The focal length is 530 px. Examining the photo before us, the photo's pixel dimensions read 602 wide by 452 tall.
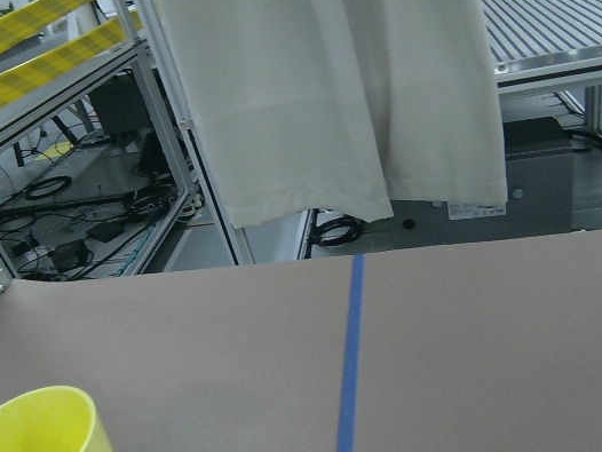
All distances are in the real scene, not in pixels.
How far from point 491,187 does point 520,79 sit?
197 mm

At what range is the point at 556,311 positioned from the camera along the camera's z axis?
0.374 m

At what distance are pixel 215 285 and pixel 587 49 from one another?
2.428 ft

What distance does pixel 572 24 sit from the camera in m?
0.994

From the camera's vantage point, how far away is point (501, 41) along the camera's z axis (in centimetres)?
100.6

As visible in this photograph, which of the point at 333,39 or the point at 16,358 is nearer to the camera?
the point at 16,358

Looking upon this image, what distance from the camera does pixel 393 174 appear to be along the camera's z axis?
41.74 inches

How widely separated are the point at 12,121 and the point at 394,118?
1098 mm

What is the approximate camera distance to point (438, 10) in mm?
860

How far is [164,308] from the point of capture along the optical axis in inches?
19.31

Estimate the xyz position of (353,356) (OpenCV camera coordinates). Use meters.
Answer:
(0.038, 0.094, 0.384)

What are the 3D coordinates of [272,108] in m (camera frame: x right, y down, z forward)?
(-0.055, -0.233, 1.047)

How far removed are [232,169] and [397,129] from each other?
0.344 metres

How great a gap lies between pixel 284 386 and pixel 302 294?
102 mm

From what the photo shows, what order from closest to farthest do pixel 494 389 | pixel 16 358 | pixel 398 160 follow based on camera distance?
pixel 494 389
pixel 16 358
pixel 398 160

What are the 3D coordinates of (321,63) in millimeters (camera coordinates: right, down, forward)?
(36, -294, 961)

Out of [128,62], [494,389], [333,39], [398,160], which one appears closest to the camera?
[494,389]

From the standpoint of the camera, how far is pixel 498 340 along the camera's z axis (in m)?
0.365

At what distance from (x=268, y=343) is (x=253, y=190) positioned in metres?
0.733

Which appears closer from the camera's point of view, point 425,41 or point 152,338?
point 152,338

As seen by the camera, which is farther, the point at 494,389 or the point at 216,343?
the point at 216,343

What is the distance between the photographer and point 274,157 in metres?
1.099

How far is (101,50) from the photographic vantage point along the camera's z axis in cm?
203.2
